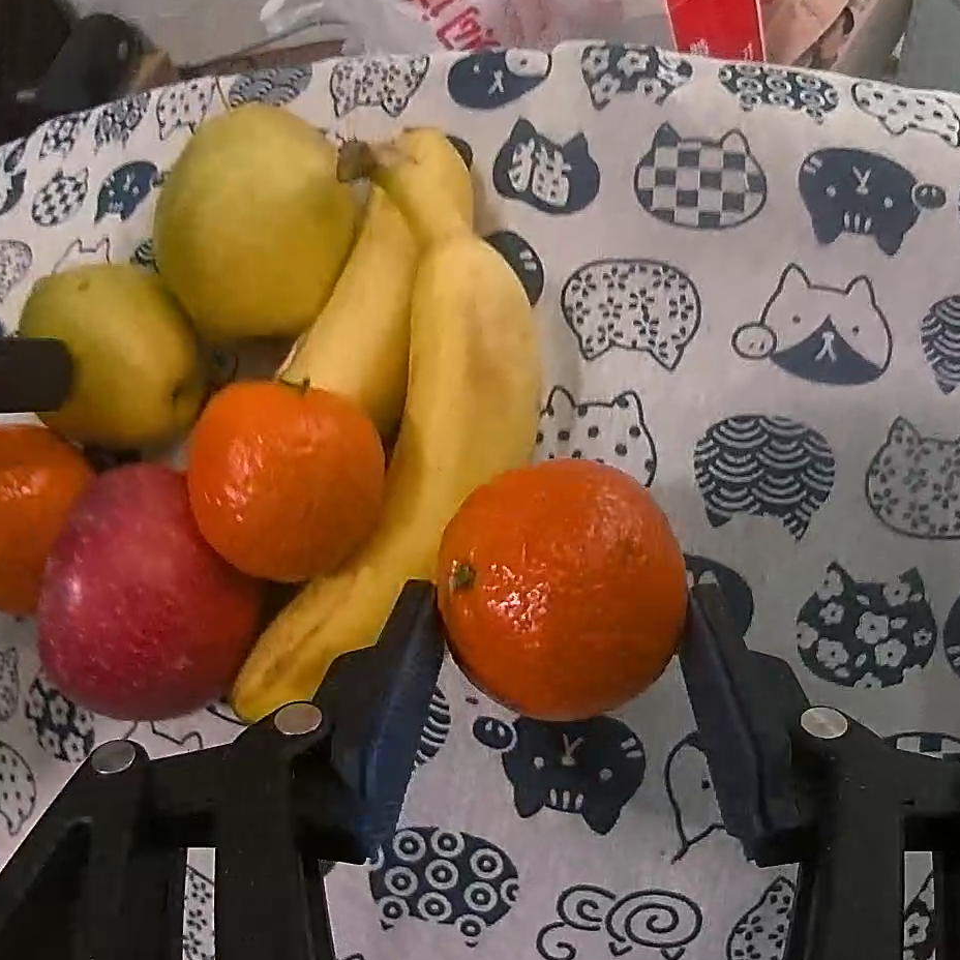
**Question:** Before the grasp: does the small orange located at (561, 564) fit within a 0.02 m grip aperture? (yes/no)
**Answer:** No.

